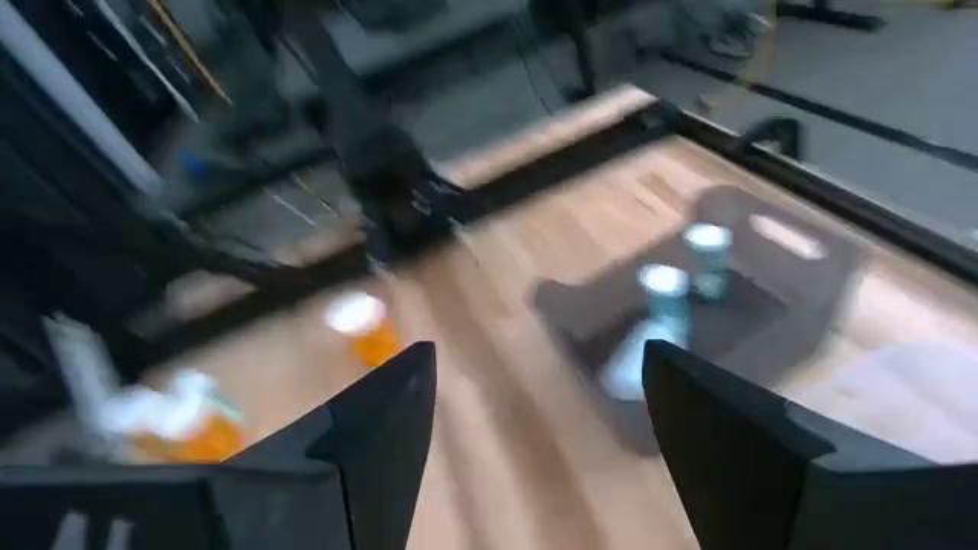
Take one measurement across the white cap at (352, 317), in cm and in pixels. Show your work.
Real size ≈ 4.1 cm
Edge pixels: (345, 333), (365, 293)
Size in the image = √((365 − 345)² + (333 − 293)²) = 45 px
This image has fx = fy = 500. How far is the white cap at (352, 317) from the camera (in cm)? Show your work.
Distance from the camera = focal length × real size ÷ size in the image = 500 × 4.1 ÷ 45 = 45.6 cm
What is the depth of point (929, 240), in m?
0.38
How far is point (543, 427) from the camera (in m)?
0.38
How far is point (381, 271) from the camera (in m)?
0.59
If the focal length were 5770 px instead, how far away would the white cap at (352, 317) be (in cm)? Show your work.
Distance from the camera = focal length × real size ÷ size in the image = 5770 × 4.1 ÷ 45 = 525.7 cm
